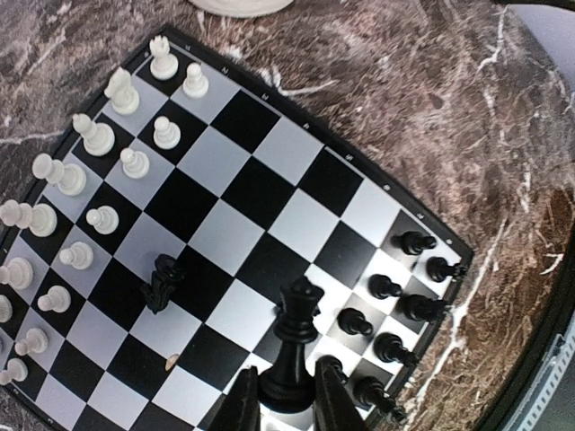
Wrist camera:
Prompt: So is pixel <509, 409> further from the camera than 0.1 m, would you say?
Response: Yes.

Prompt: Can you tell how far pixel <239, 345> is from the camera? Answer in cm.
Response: Around 16.5 cm.

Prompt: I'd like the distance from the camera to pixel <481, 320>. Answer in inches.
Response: I'd estimate 8.5 in.

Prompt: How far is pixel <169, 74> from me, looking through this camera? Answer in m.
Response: 0.169 m or so.

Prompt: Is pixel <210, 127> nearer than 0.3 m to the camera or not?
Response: Yes.

